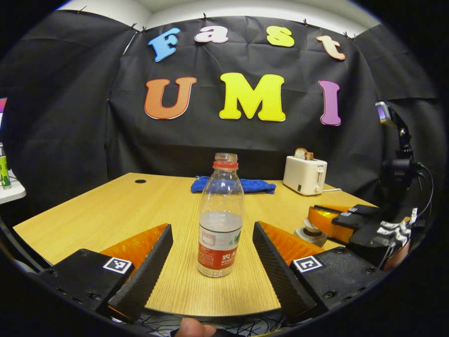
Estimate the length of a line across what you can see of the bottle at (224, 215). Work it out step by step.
Real size ~ 4.8 cm
Edge pixels: (198, 214), (243, 216)
Apparent size = sqrt((243 - 198)**2 + (216 - 214)**2) = 45 px
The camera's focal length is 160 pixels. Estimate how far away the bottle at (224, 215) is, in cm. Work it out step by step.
Depth = focal length * real size / apparent size = 160 * 4.8 / 45 = 17.1 cm
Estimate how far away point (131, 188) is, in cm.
52.1
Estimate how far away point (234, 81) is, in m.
0.690
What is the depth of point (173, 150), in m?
0.737
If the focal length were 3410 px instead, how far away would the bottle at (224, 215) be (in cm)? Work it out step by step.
Depth = focal length * real size / apparent size = 3410 * 4.8 / 45 = 363.7 cm
